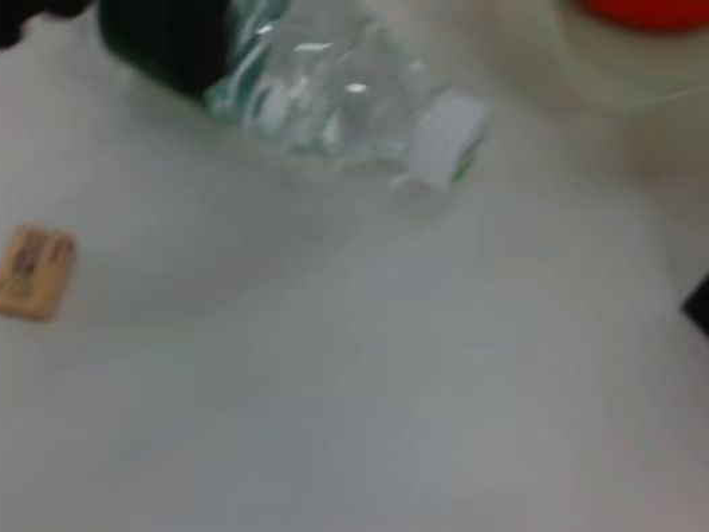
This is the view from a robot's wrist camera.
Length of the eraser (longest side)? 3.5 centimeters
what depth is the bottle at 29.4 centimeters
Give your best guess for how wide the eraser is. 2.4 centimeters
